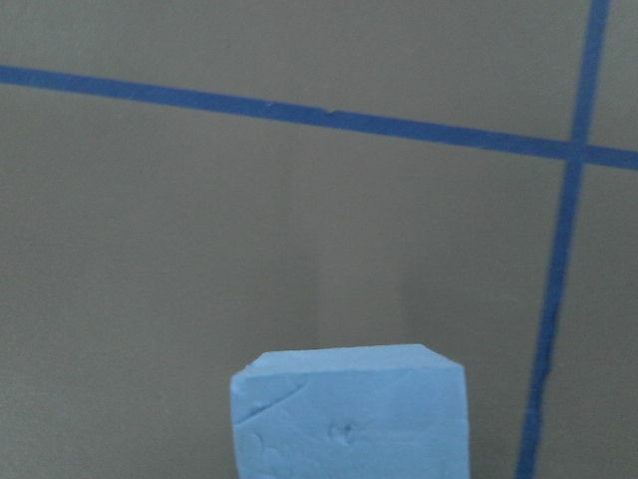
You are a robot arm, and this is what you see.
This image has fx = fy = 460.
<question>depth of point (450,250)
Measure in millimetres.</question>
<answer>around 254mm</answer>
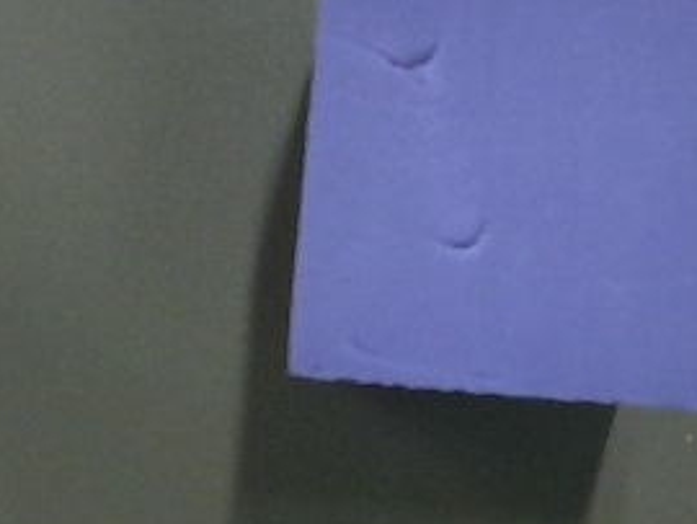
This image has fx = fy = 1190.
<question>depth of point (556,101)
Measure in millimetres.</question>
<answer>around 156mm</answer>
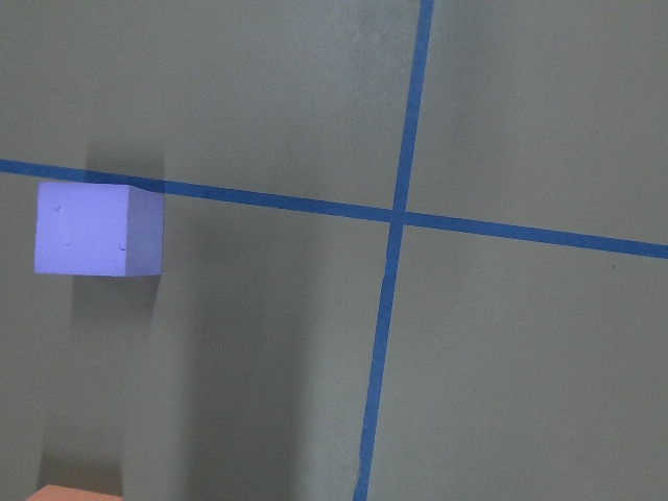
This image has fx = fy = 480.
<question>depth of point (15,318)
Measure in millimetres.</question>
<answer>around 373mm</answer>
